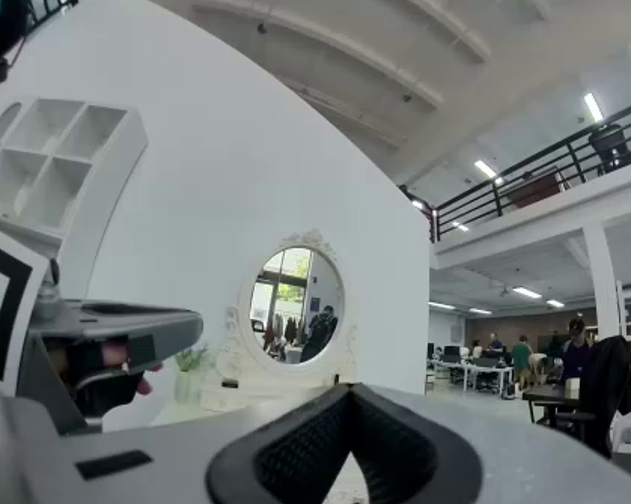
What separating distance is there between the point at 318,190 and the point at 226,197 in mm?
498

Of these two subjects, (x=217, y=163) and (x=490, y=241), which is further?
(x=490, y=241)

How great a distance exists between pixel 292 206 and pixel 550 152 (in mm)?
3659

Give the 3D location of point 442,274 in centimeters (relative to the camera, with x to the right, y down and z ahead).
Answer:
(250.8, 42.0, 406.5)

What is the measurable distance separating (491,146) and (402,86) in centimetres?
229.8

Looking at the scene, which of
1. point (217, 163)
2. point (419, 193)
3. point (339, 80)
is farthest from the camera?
point (419, 193)

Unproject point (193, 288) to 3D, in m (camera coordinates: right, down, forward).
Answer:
(-0.536, 0.148, 0.947)

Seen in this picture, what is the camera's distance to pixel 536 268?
336.9 cm

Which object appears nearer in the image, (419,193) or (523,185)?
(523,185)

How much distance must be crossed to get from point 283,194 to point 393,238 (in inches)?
29.04

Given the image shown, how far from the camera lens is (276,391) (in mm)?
852

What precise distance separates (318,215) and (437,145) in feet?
14.807

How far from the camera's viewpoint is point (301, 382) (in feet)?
3.117

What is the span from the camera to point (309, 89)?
4509mm

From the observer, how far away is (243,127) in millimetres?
1263

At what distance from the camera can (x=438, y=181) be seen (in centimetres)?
506.3

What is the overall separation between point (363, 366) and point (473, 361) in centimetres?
638.4

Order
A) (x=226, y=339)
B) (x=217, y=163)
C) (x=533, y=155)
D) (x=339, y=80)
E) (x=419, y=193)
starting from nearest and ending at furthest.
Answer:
(x=226, y=339) < (x=217, y=163) < (x=533, y=155) < (x=339, y=80) < (x=419, y=193)

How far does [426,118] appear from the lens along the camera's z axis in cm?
454.7

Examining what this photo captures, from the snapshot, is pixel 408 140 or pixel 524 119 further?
pixel 408 140

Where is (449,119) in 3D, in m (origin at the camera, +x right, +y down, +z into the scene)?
(2.746, -2.931, 4.041)

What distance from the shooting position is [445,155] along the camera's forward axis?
4.138m

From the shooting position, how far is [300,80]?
4.446m
